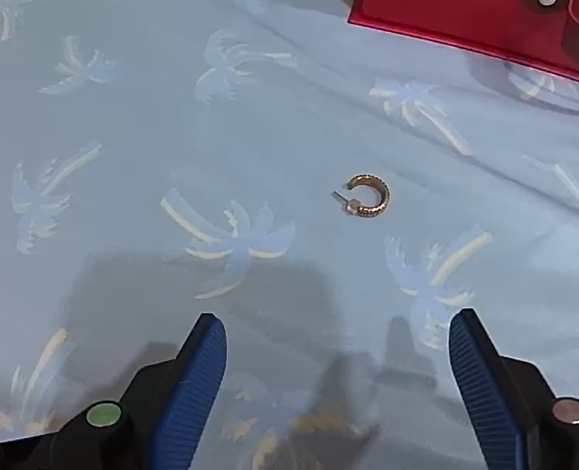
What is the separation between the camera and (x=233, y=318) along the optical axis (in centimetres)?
16.0

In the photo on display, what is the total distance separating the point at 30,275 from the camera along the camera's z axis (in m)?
0.162

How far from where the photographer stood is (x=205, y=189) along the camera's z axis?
0.185 m

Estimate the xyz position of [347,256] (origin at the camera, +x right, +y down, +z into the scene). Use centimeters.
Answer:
(2.1, 0.8, 17.3)

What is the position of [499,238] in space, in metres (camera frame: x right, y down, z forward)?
(0.083, 0.002, 0.179)

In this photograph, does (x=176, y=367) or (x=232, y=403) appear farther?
(x=232, y=403)

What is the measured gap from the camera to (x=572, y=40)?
186 mm

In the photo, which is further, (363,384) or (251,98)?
(251,98)

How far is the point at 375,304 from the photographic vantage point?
0.538ft

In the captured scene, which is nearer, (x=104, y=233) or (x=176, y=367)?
(x=176, y=367)

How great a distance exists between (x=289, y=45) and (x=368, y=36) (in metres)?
0.045

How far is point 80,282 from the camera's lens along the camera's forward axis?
0.533ft

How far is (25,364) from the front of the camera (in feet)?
0.478

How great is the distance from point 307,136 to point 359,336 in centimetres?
8.8

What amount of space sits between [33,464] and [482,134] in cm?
21.3

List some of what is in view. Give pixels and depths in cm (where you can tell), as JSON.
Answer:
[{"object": "blue palm-print sheet", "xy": [100, 155], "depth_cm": 19.1}, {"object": "gold hoop earring", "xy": [368, 195]}]

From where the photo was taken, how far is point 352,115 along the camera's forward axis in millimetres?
207

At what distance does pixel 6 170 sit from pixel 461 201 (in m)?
0.197
